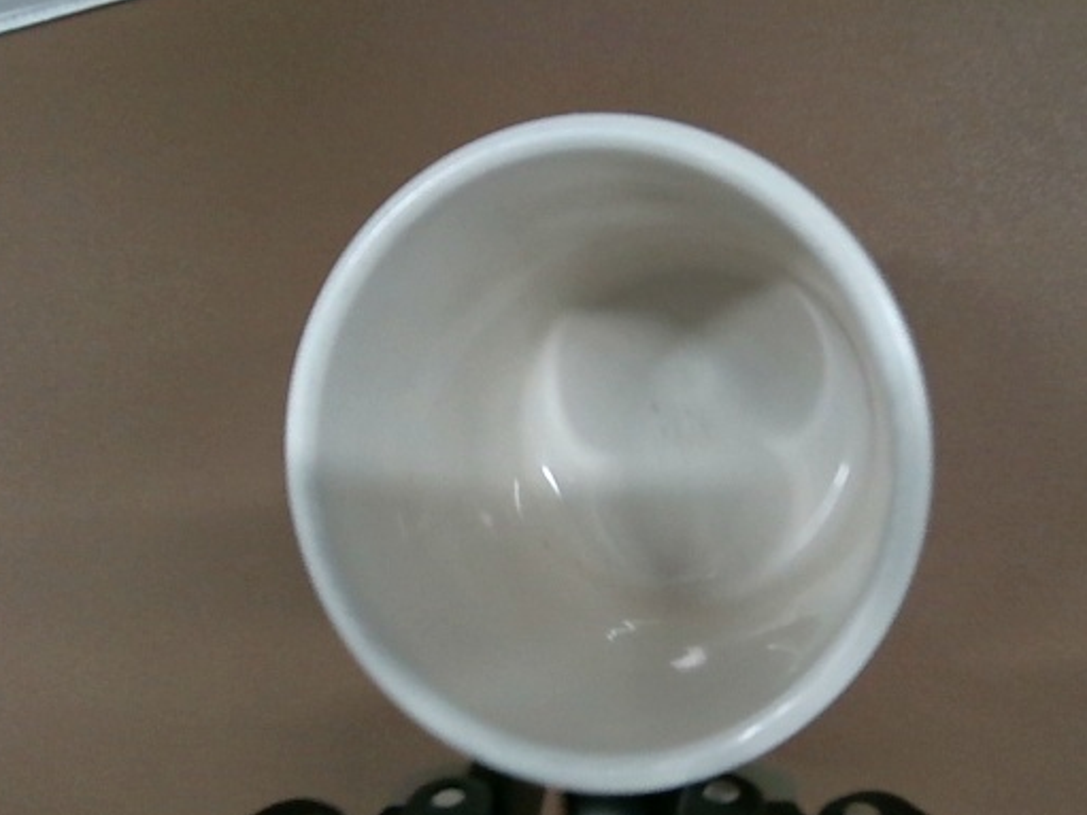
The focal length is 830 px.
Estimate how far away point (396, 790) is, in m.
0.218
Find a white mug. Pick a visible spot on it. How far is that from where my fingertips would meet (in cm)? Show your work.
Where the fingertips would meet: pixel (603, 724), depth ≈ 16.4 cm
White mug: pixel (607, 441), depth ≈ 19.6 cm
Forward = object depth − fingertip depth = 19.6 − 16.4 = 3.2 cm
Right of the fingertips ≈ -0.1 cm
Down from the fingertips ≈ -5.6 cm
Distance = √(forward² + right² + down²) = √(3.2² + (-0.1)² + (-5.6)²) = 6.5 cm
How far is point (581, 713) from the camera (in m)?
0.136
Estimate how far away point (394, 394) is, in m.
0.145
